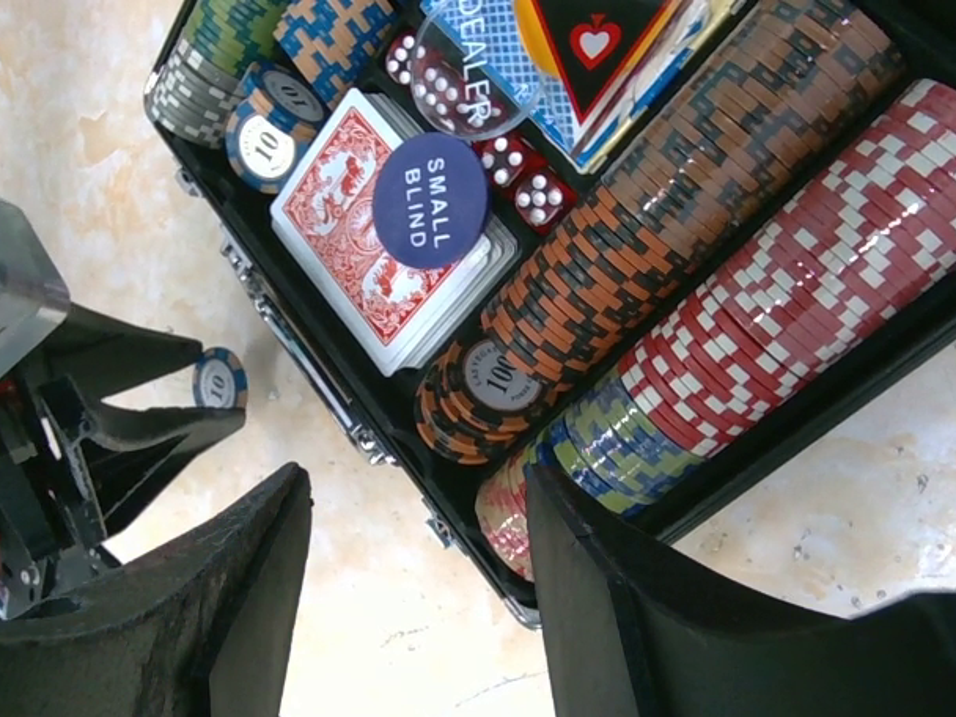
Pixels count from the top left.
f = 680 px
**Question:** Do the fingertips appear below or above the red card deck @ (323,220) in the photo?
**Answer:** below

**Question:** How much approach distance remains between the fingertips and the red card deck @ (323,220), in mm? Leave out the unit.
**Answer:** 144

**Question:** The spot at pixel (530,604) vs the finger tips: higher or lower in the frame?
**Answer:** lower

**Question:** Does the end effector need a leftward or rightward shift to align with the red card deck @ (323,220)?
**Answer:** left

